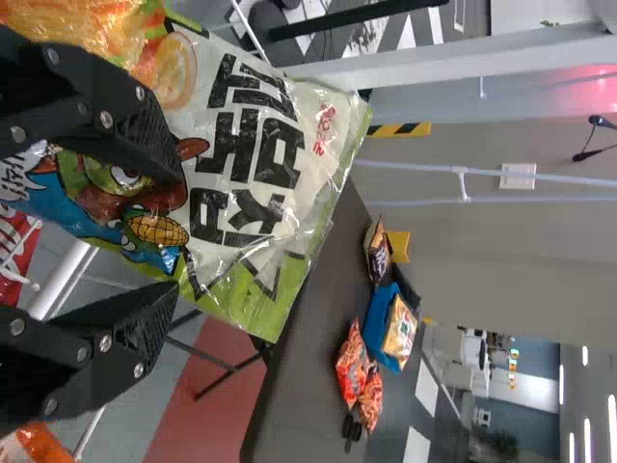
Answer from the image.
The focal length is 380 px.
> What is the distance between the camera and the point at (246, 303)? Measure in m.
It's 0.187 m away.
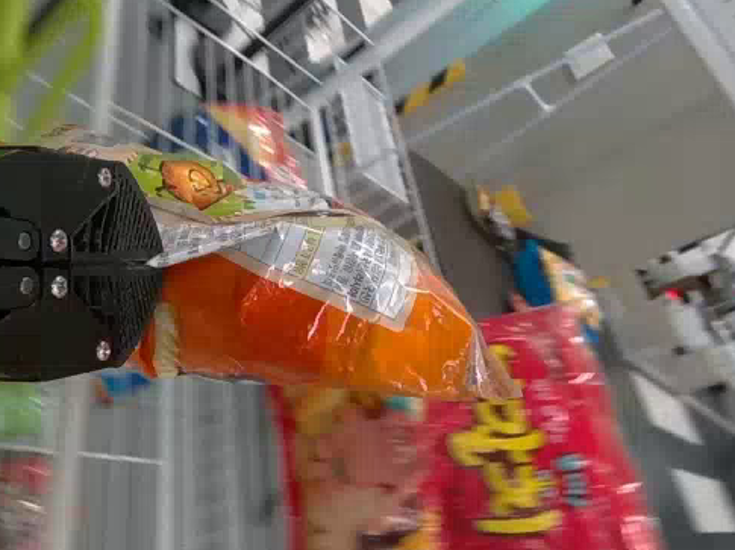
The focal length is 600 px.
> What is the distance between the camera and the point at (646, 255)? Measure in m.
It's 2.199 m away.
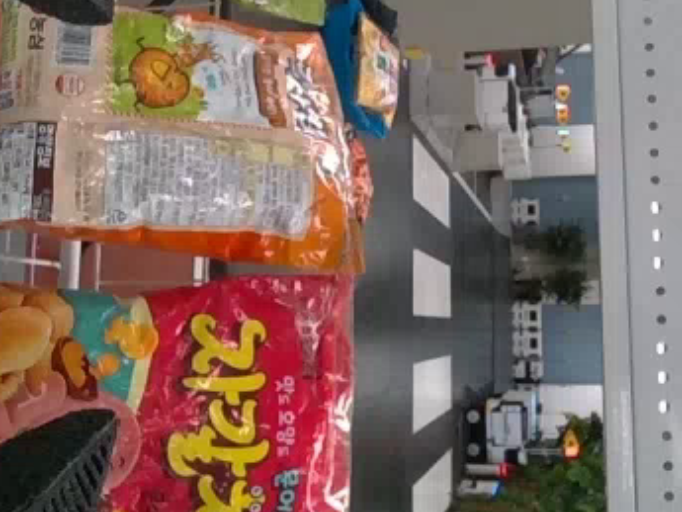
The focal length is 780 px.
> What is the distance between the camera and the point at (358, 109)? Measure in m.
It's 1.622 m away.
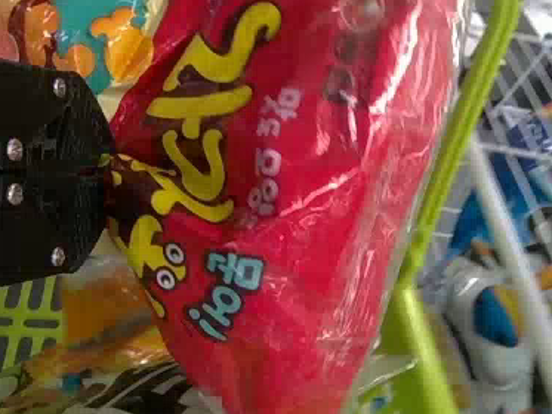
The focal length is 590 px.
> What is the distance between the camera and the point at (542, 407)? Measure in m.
It's 0.432 m away.
